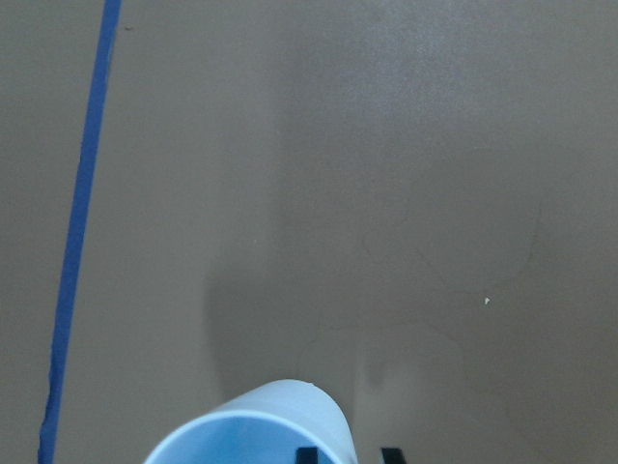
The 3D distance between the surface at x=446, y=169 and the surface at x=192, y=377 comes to 6.5 inches.
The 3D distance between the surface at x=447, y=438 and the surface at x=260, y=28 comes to 9.0 inches.
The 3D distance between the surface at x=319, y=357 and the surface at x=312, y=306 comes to 1.0 inches.
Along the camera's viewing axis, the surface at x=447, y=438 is 8.3 inches out.
